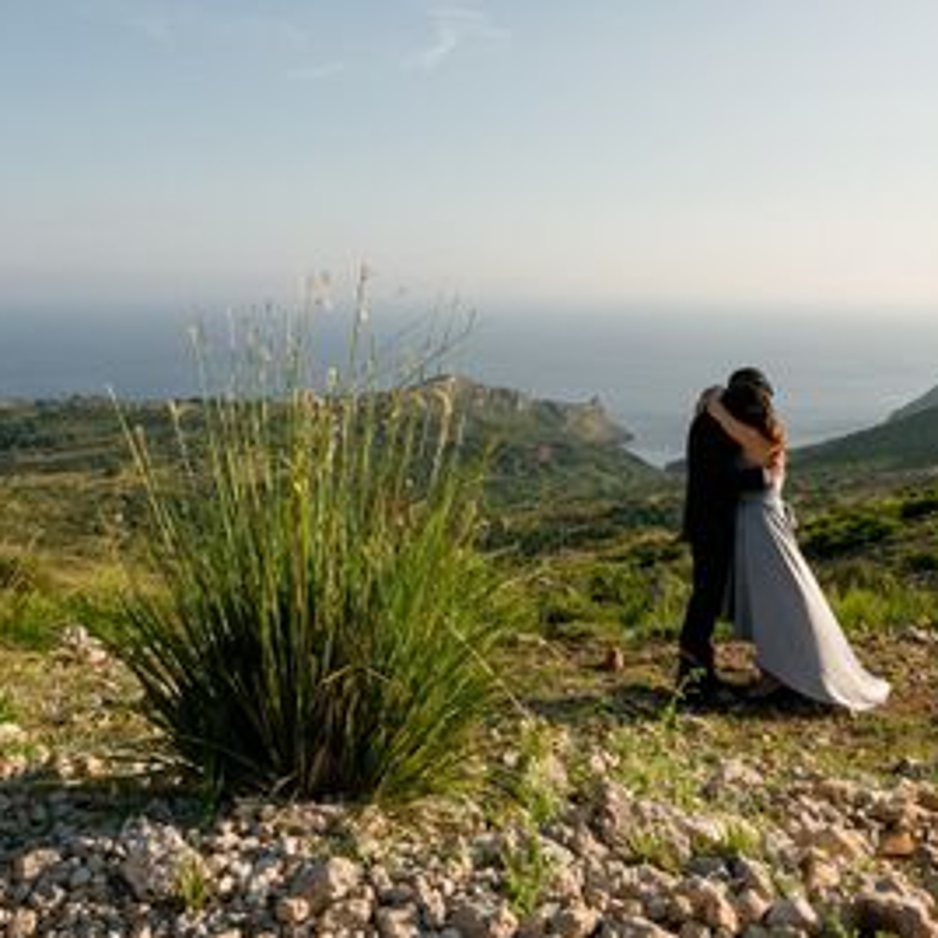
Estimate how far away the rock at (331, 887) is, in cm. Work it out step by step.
Opposite edges: (294, 884), (360, 883)
True size ≈ 18.7 cm
Size in the image = √((360 - 294)² + (884 - 883)²) = 66 px
Focal length ≈ 1140 px
Distance = focal length × true size / size in the image = 1140 × 18.7 / 66 = 323.0 cm
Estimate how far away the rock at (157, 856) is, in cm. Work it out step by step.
Opposite edges: (119, 860), (196, 860)
True size ≈ 22.4 cm
Size in the image = 196 - 119 = 77 px
Distance = focal length × true size / size in the image = 1140 × 22.4 / 77 = 331.6 cm
